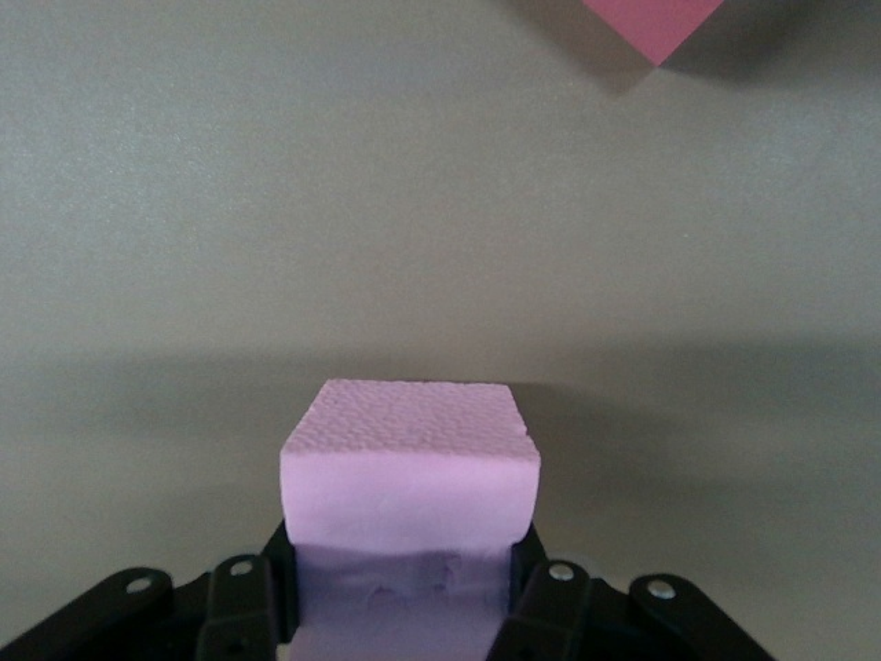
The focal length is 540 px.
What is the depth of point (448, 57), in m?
0.185
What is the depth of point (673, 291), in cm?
19.4
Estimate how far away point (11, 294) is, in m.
0.201
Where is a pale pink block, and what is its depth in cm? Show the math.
Location: (399, 467)
Endpoints: (281, 464), (537, 472)
Apparent size = √((537 - 281)² + (472 - 464)²) = 256 px
Real size ≈ 5.9 cm
Distance = focal length × real size / apparent size = 540 × 5.9 / 256 = 12.4 cm
